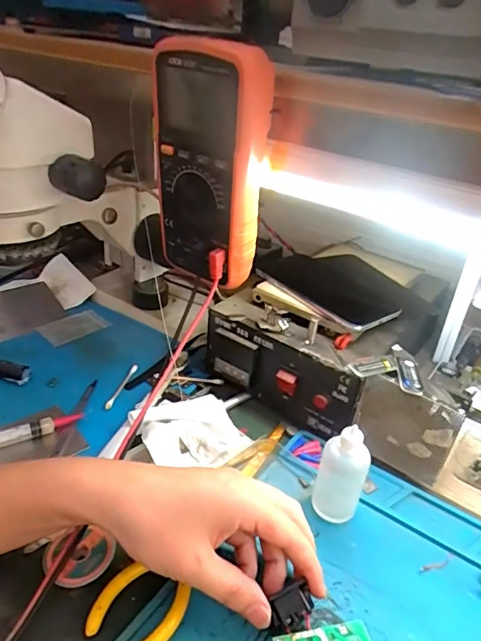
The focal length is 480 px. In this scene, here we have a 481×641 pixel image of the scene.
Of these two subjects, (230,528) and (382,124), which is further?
(382,124)

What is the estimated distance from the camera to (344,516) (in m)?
0.374

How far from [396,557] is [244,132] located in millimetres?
322

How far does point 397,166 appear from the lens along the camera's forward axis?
0.450m

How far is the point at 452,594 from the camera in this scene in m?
0.333

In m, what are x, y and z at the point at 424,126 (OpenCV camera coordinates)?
(0.162, -0.172, 0.428)

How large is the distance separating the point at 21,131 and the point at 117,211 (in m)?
0.136

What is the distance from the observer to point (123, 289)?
2.082 ft

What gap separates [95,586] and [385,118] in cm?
41.8

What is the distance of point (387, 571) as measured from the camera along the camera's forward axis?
345 mm

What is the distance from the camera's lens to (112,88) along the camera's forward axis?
46.7cm

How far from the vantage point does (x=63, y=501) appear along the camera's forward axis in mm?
277

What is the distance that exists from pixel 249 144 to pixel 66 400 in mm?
295

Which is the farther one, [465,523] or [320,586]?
[465,523]

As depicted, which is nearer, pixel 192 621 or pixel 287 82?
pixel 192 621

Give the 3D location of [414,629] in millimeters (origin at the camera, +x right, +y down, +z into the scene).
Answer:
(112, 199, 312)

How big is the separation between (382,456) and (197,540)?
21.5cm

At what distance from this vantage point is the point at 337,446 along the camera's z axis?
35.8 cm

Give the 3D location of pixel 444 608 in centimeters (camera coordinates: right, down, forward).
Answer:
(13.7, 19.3, 32.5)

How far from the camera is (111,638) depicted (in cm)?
29.2

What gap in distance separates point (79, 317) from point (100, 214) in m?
0.177

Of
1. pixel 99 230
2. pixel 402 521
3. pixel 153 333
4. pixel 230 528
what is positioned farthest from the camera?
pixel 153 333

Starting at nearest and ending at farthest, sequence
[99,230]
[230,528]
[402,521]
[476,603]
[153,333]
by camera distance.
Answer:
[230,528] → [476,603] → [402,521] → [99,230] → [153,333]
